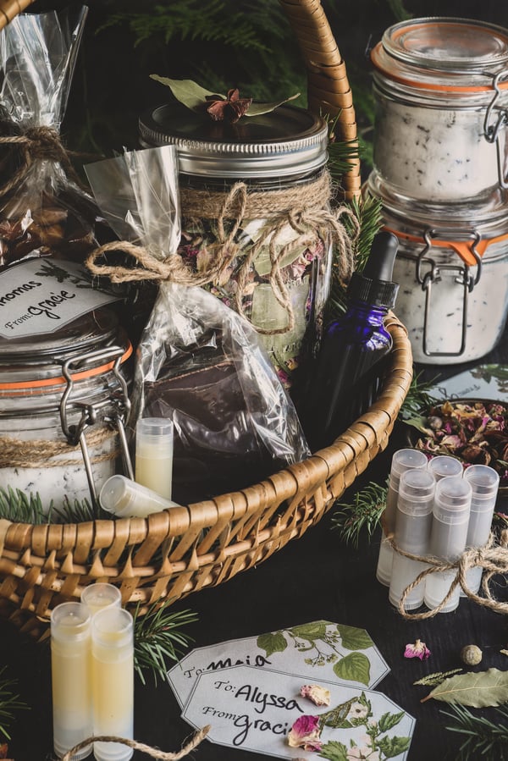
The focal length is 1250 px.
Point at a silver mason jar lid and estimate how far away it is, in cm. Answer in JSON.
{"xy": [239, 141], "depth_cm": 57.8}
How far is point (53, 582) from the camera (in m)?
0.513
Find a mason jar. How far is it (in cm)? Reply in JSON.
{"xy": [254, 217], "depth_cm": 58.6}
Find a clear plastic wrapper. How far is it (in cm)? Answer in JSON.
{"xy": [195, 346], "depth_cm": 59.5}
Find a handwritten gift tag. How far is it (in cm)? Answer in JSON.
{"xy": [280, 707], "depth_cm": 53.4}
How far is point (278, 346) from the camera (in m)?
0.627
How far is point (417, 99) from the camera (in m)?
0.706
